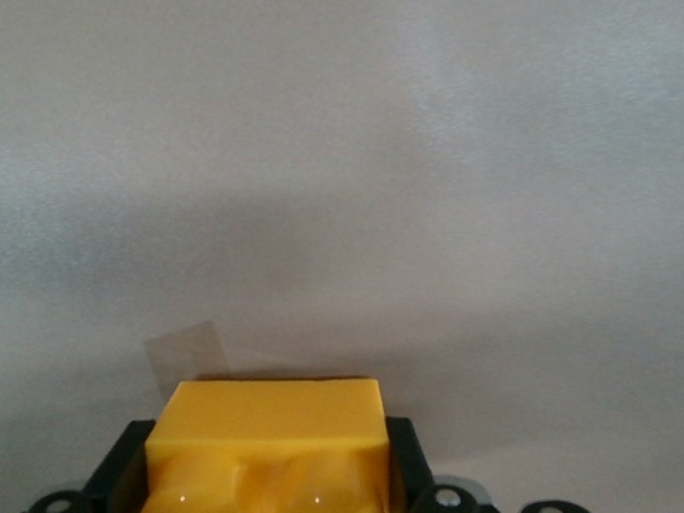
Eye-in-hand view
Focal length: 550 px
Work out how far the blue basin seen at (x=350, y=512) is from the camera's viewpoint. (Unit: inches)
No blue basin visible

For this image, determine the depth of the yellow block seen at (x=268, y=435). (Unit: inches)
5.7

